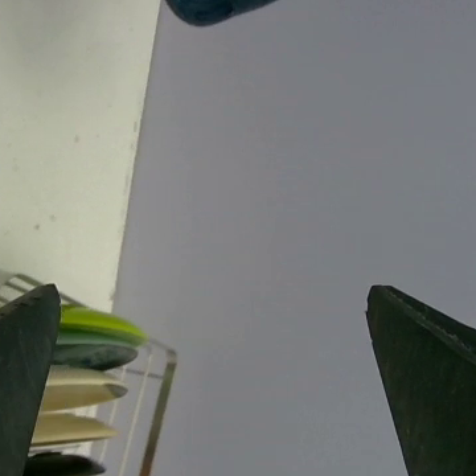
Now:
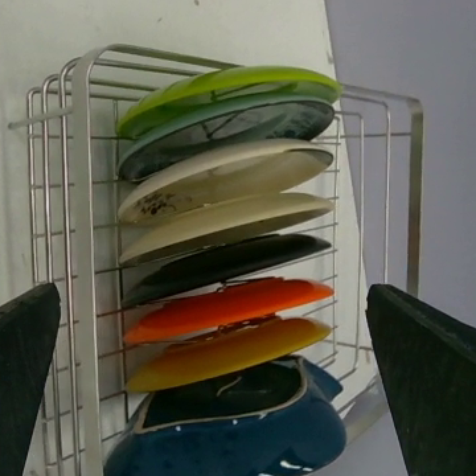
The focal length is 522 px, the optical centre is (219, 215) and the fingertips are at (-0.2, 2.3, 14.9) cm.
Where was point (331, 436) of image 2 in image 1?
out of view
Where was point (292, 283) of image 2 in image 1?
out of view
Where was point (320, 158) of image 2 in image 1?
[116, 391]
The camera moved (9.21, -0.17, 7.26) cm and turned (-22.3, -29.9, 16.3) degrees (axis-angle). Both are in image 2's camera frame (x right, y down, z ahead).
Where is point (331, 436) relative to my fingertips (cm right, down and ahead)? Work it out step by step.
Match in image 1: out of view, so can't triangulate
Depth ≈ 29.8 cm
Right of the camera ≈ 6.4 cm
Down from the camera ≈ 12.8 cm
Offset = (right, down, depth) - fingertips = (6.4, 12.8, 29.8) - (-0.2, 2.3, 14.9) = (6.6, 10.5, 14.9) cm
Would the fingertips close on that exact spot? no
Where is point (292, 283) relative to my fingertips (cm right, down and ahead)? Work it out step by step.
Match in image 1: out of view, so can't triangulate
Depth ≈ 31.9 cm
Right of the camera = (x - centre x) · depth / focal length = (292 - 219) · 31.9 / 522 = 4.5 cm
Down from the camera = (y - centre y) · depth / focal length = (283 - 215) · 31.9 / 522 = 4.2 cm
Offset = (right, down, depth) - fingertips = (4.5, 4.2, 31.9) - (-0.2, 2.3, 14.9) = (4.7, 1.9, 17.0) cm
Would the fingertips close on that exact spot? no
